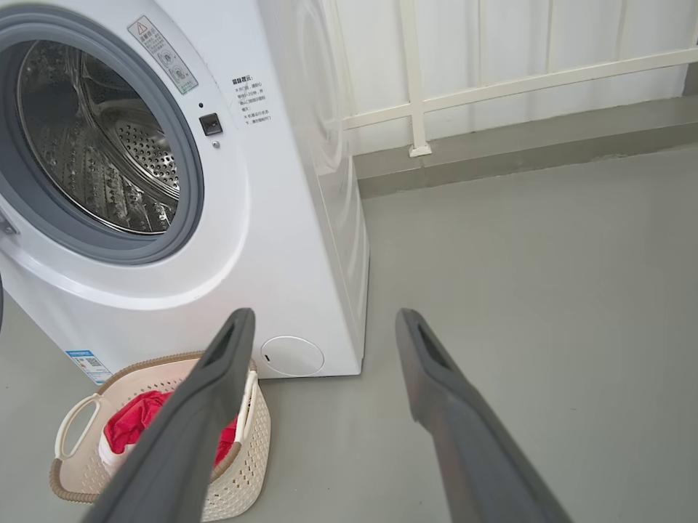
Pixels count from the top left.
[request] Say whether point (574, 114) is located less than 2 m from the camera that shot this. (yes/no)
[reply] Yes
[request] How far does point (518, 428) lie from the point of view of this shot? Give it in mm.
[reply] 539 mm
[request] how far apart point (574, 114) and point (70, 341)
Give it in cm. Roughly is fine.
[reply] 168 cm
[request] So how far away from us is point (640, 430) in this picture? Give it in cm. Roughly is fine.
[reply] 51 cm
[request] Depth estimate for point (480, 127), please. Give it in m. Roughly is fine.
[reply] 1.43 m
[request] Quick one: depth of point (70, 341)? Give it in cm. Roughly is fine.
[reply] 66 cm
